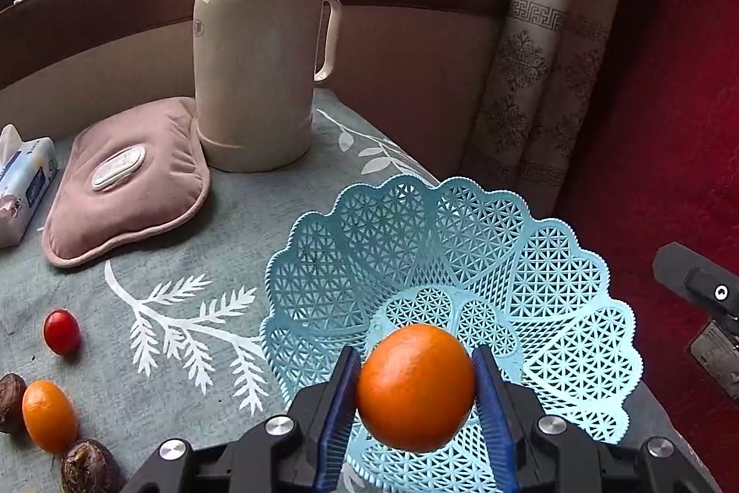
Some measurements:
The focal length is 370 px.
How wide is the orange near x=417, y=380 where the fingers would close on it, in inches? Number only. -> 1.3
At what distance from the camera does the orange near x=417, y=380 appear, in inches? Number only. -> 3.8
